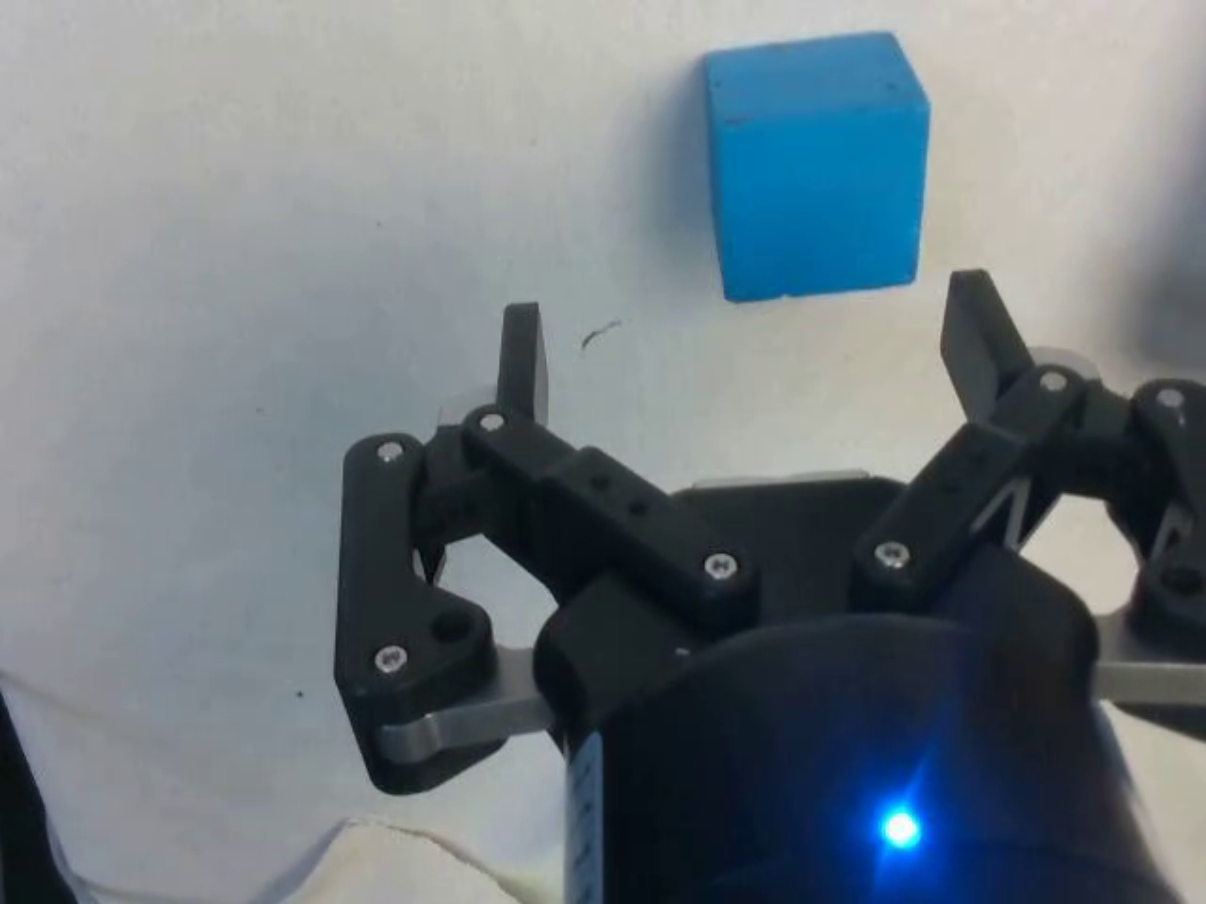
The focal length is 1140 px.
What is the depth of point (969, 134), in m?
0.325
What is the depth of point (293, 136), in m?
0.328
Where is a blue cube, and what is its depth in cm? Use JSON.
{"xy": [816, 166], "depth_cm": 27.8}
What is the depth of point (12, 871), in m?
0.532
